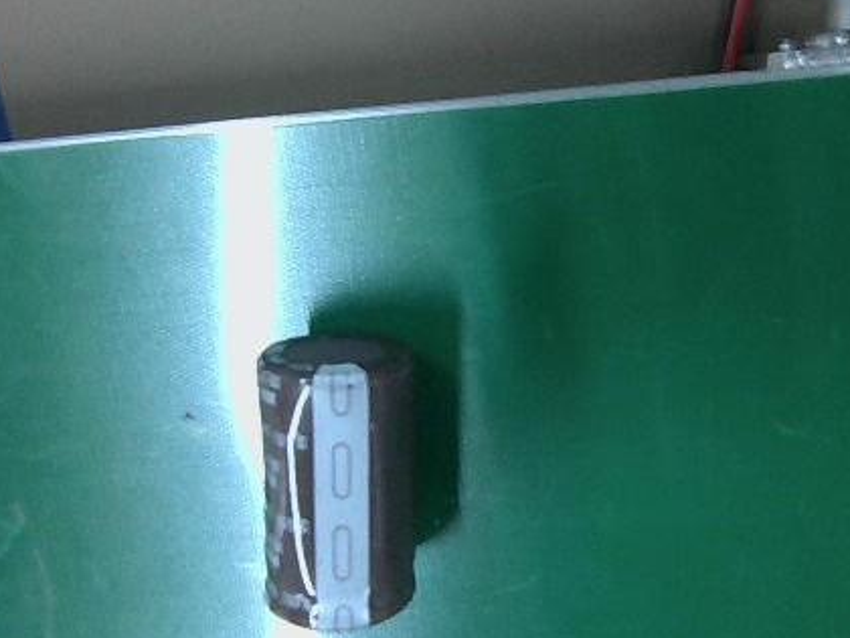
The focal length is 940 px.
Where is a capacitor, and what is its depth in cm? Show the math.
Location: (336, 391)
Edge pixels: (334, 336), (337, 630)
Apparent size = √((337 − 334)² + (630 − 336)²) = 294 px
True size ≈ 5.6 cm
Distance = focal length × true size / apparent size = 940 × 5.6 / 294 = 17.9 cm
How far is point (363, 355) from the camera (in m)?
0.18
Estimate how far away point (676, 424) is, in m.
0.19
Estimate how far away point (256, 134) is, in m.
0.18
